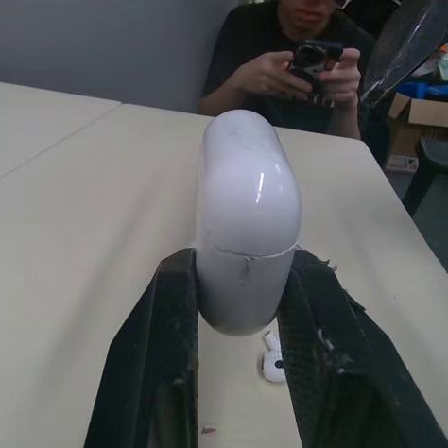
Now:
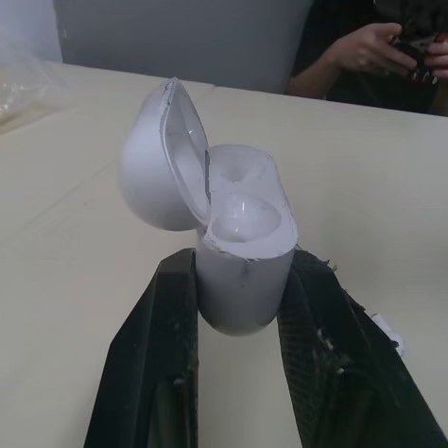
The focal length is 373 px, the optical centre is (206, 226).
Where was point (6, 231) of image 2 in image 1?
out of view
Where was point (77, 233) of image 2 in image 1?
out of view
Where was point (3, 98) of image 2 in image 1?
out of view
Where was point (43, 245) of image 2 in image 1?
out of view
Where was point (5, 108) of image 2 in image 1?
out of view
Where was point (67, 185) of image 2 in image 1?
out of view
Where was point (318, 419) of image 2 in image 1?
on the gripper
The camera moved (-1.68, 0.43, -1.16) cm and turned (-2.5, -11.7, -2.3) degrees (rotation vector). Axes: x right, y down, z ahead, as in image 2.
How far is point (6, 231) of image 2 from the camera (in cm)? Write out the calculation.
In image 1: out of view, so can't triangulate
Depth by eye ≈ 27.1 cm
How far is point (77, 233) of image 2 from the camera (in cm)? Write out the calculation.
In image 1: out of view, so can't triangulate
Depth by eye ≈ 27.2 cm
